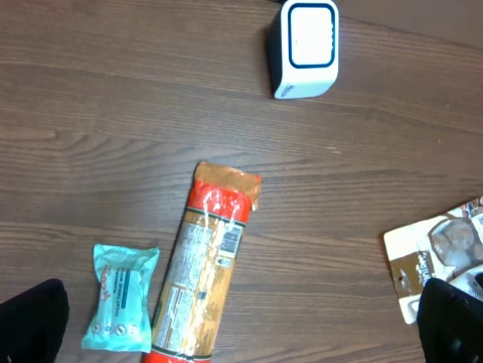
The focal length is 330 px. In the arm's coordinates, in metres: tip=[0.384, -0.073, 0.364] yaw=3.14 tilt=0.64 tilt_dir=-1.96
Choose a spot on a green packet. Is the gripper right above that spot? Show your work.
Green packet: pixel (118, 333)
Going straight down, the gripper lands at: (163, 239)
Error right in the image ≈ -0.053 m
Error up in the image ≈ -0.113 m
Image right, in the arm's axes = (cos(yaw), sin(yaw)) = (cos(3.14), sin(3.14)) = (-1.000, 0.002)
Image up, in the arm's axes = (-sin(yaw), cos(yaw)) = (-0.002, -1.000)
Move = error right · image right + error up · image up = -0.053 · (-1.000, 0.002) + (-0.113) · (-0.002, -1.000) = (0.053, 0.113) m
Target = tip + move = (0.384, -0.073) + (0.053, 0.113) = (0.437, 0.040) m
Distance to move = √(0.053² + 0.113²) = 0.125 m
Lined up (within 0.02 m)? 0.125 ≥ 0.02, so no
